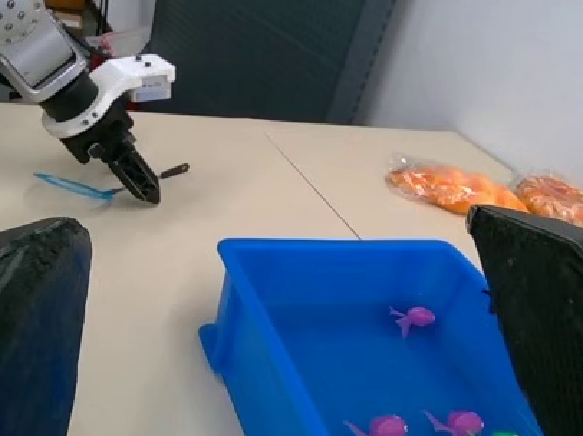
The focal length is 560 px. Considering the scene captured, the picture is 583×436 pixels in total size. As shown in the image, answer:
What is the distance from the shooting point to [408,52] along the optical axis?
3.601 feet

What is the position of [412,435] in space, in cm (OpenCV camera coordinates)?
(7.6, 13.7, 36.3)

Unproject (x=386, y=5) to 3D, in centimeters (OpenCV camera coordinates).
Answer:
(17.9, -40.3, 107.2)

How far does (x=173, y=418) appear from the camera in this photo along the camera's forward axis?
0.342m

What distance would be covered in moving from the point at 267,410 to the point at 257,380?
0.061ft

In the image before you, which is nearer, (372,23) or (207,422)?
(207,422)

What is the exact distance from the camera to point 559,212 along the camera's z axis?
77.3 centimetres

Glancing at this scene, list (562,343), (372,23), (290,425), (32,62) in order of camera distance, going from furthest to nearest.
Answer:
(372,23) → (32,62) → (290,425) → (562,343)

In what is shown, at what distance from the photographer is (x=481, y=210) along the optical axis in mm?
100

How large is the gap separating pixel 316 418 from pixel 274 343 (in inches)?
1.91

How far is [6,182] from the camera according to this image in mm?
513

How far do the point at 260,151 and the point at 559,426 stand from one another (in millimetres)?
682

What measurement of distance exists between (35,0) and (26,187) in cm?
18.5

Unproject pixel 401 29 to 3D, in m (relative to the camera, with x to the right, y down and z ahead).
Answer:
(0.213, -0.368, 1.111)

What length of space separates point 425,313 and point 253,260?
15.5 centimetres

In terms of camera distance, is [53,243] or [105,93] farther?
[105,93]

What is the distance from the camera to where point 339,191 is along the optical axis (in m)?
0.703

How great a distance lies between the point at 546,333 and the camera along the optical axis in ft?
0.261

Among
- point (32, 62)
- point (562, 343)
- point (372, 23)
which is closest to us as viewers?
point (562, 343)

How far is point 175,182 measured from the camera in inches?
23.77

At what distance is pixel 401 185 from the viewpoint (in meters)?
0.750

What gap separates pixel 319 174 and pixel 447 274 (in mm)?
307
